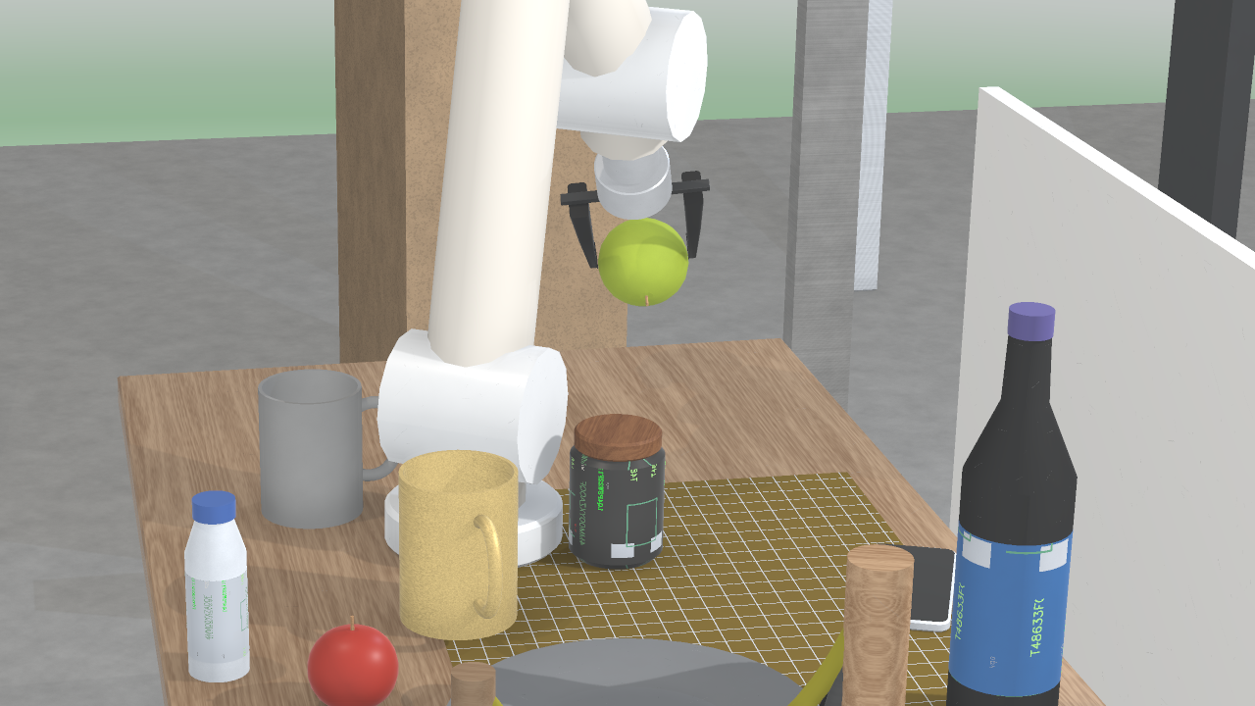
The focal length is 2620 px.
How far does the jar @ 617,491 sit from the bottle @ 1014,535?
~1.3 ft

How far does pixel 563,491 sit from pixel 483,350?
~0.7 ft

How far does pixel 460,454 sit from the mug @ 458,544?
~0.3 ft

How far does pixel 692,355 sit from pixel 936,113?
~14.1 ft

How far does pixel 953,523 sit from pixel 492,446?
~2.7 ft

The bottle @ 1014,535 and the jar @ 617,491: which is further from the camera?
the jar

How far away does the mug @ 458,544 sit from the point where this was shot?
~6.2 ft

